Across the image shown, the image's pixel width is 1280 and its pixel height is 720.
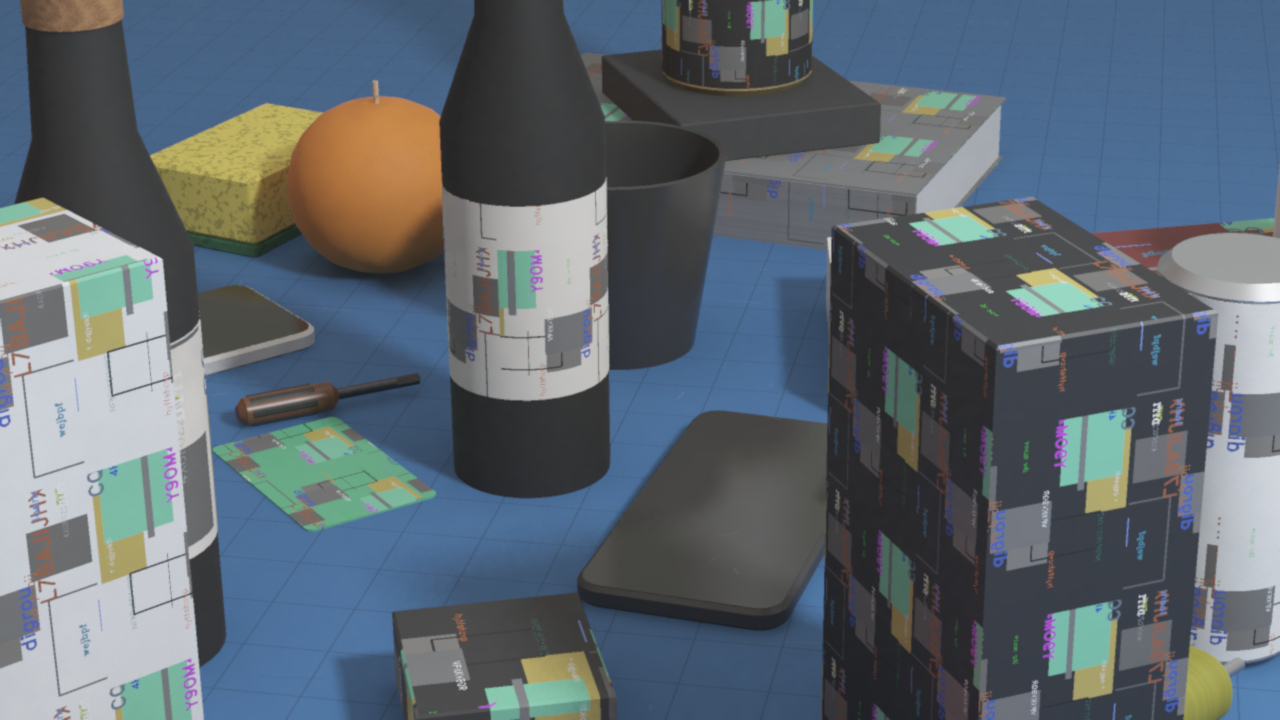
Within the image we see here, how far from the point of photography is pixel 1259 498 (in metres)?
0.793

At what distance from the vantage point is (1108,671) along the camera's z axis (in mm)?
684

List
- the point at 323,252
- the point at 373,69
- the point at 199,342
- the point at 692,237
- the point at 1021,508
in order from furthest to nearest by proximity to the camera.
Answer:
the point at 373,69
the point at 323,252
the point at 692,237
the point at 199,342
the point at 1021,508

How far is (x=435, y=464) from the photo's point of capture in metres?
0.969

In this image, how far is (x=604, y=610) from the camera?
861mm

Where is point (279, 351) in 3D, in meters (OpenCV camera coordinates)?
(-0.152, -0.004, 1.066)

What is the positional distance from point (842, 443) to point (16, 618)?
0.776 ft

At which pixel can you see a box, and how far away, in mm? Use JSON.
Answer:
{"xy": [501, 662], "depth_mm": 777}

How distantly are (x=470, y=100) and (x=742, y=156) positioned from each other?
32.5 centimetres

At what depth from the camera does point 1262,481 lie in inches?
31.13

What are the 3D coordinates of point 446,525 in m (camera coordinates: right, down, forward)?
(-0.071, 0.060, 0.921)

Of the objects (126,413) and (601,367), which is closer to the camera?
(126,413)

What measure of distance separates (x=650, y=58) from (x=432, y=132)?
0.192 metres

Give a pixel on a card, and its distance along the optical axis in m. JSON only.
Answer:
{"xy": [323, 473], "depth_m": 0.961}

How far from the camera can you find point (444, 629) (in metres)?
0.797

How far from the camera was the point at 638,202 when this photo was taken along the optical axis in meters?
1.010

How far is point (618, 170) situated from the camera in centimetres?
109.1

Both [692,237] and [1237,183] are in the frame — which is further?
[1237,183]

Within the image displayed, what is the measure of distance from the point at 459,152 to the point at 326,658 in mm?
188
